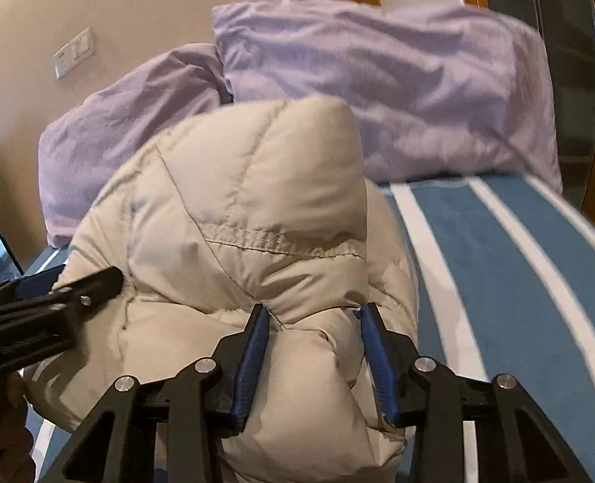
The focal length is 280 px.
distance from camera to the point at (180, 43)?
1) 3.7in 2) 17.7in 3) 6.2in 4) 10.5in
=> 2) 17.7in
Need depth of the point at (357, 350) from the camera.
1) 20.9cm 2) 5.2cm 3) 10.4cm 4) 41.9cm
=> 3) 10.4cm
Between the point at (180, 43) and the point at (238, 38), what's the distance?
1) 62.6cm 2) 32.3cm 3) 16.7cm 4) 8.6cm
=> 3) 16.7cm
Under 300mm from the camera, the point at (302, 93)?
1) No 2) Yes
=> 1) No
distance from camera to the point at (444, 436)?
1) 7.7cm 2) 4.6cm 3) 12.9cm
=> 2) 4.6cm
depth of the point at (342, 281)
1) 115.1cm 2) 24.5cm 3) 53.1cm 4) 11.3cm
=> 4) 11.3cm
